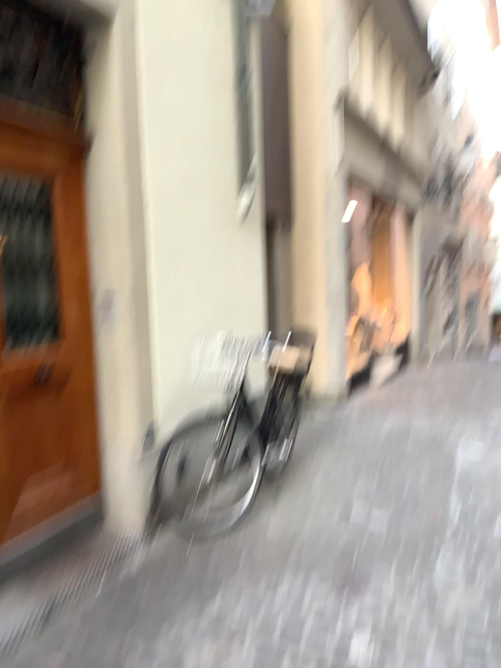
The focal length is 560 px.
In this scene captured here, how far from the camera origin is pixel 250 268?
4.59m

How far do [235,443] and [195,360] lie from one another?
1078mm

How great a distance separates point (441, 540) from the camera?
321 cm

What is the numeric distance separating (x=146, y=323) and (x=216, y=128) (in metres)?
1.68

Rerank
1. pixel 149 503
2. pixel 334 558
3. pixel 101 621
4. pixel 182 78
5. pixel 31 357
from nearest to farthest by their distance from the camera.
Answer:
pixel 101 621, pixel 31 357, pixel 334 558, pixel 149 503, pixel 182 78

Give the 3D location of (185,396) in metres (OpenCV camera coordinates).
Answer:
(-0.43, 0.42, 3.61)

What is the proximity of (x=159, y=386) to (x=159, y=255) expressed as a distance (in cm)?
78

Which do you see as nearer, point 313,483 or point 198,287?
point 198,287

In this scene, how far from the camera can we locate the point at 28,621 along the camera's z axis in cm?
238

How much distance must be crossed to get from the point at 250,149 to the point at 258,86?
56 centimetres

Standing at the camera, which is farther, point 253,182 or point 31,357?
point 253,182

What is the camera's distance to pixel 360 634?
2.37 metres

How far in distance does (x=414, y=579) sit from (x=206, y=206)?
2.62 metres

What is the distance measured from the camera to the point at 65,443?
306 centimetres

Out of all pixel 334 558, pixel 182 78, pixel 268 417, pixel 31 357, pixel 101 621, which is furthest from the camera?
pixel 268 417

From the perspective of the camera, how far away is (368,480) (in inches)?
161

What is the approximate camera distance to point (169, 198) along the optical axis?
11.2ft

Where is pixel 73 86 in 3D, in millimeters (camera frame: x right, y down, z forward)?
(-966, -1332, 3023)

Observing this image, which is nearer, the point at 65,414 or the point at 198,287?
the point at 65,414

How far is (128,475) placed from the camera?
3.13 meters

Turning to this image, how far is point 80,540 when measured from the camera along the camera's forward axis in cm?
307

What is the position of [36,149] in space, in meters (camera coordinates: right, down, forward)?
(-1.06, -0.90, 2.74)

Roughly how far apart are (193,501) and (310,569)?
1101 mm
